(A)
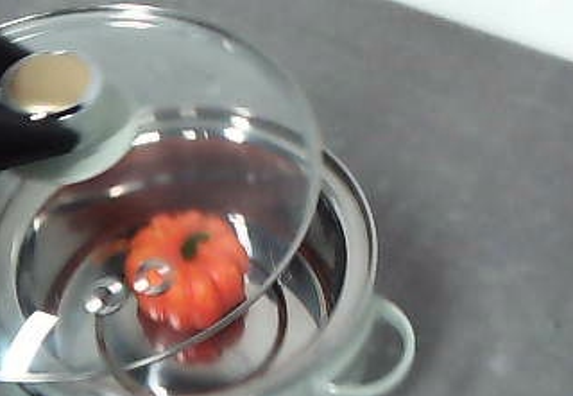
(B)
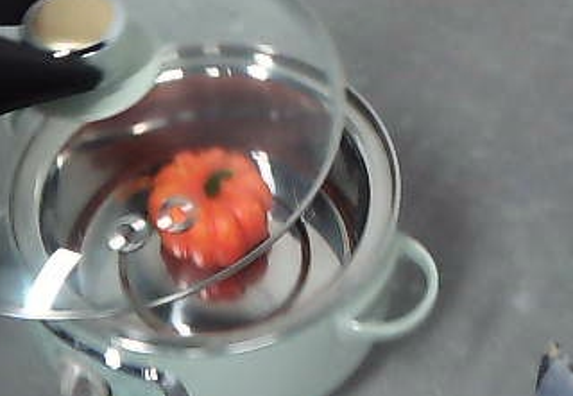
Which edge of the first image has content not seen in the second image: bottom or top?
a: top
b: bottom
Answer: a
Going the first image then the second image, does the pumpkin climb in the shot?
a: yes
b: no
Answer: a
